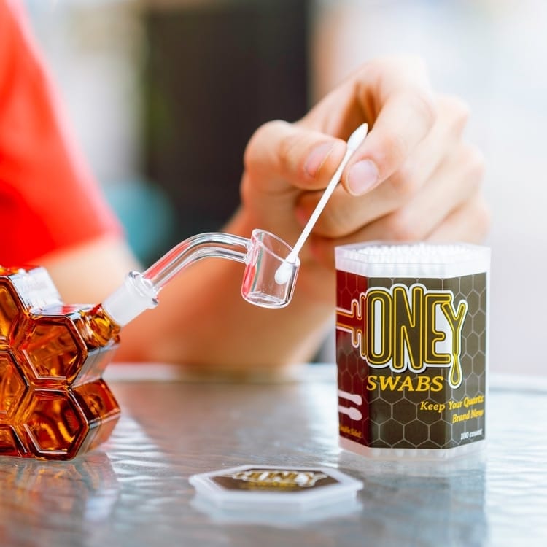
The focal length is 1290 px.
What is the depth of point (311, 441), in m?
0.540
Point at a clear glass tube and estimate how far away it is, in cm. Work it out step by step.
Pixel: (212, 246)
Endpoints: (103, 303), (297, 257)
Size in pixels = sqrt((297 - 103)^2 + (303 - 257)^2) = 199 px
Actual size ≈ 7.9 cm
Depth = focal length * actual size / size in pixels = 1290 * 7.9 / 199 = 51.2 cm
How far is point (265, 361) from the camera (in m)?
0.730
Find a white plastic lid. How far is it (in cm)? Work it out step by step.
Pixel: (275, 486)
Endpoints: (190, 483), (361, 486)
Size in pixels = sqrt((361 - 190)^2 + (486 - 483)^2) = 171 px
Actual size ≈ 6.0 cm
Depth = focal length * actual size / size in pixels = 1290 * 6.0 / 171 = 45.3 cm
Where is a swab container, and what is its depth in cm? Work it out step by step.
Pixel: (413, 348)
Endpoints: (413, 243), (414, 458)
Size in pixels = sqrt((414 - 413)^2 + (458 - 243)^2) = 215 px
Actual size ≈ 8.2 cm
Depth = focal length * actual size / size in pixels = 1290 * 8.2 / 215 = 49.2 cm
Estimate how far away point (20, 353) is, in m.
0.504
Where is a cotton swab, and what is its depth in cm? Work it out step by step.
Pixel: (321, 205)
Endpoints: (278, 284), (365, 123)
Size in pixels = sqrt((365 - 278)^2 + (284 - 123)^2) = 183 px
Actual size ≈ 7.3 cm
Depth = focal length * actual size / size in pixels = 1290 * 7.3 / 183 = 51.5 cm
